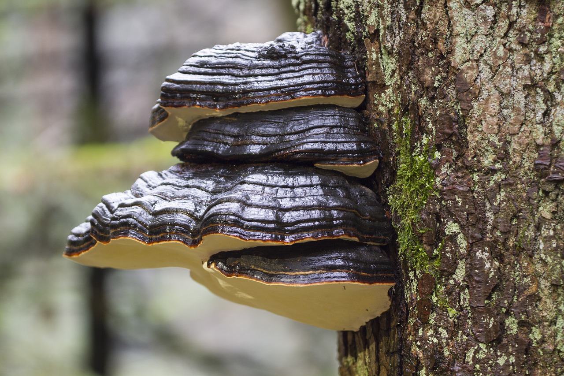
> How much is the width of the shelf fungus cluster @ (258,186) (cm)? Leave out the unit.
19.8
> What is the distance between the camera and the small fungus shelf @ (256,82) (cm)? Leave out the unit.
39.5
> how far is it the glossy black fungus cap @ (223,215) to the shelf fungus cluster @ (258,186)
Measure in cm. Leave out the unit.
3.3
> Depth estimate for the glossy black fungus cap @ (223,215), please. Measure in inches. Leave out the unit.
14.0
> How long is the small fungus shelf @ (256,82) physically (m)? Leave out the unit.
0.136
